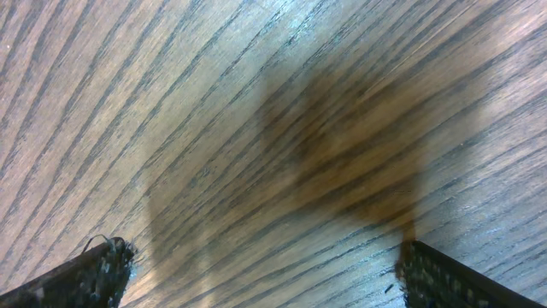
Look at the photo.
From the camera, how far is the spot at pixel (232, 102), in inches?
3.8 in
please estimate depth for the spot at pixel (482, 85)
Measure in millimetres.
81 mm
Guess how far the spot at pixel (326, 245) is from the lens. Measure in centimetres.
10.4 cm
